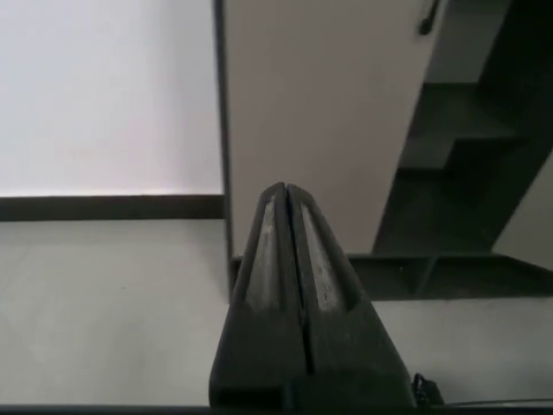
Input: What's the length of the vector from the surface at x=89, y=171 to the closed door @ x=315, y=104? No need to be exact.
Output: 0.42 m
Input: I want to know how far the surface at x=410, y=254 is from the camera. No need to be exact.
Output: 0.51 m
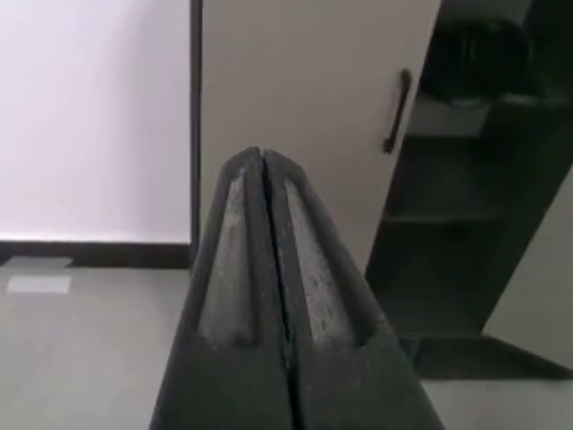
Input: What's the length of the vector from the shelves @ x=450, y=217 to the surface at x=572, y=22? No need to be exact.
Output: 0.23 m
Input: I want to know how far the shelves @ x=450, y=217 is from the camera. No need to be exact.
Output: 0.69 m
